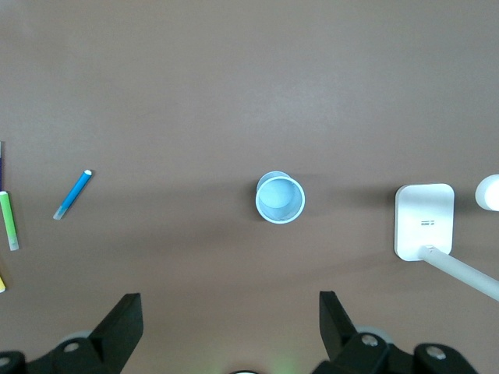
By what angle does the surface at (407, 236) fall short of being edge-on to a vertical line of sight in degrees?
approximately 86 deg

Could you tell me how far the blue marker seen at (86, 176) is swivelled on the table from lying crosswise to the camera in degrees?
approximately 50 deg

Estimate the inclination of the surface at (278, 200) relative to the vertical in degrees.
approximately 89 deg

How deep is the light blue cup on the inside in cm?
approximately 9.1 cm

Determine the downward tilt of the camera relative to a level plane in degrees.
approximately 82 deg

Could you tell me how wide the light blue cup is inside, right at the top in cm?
approximately 8.2 cm

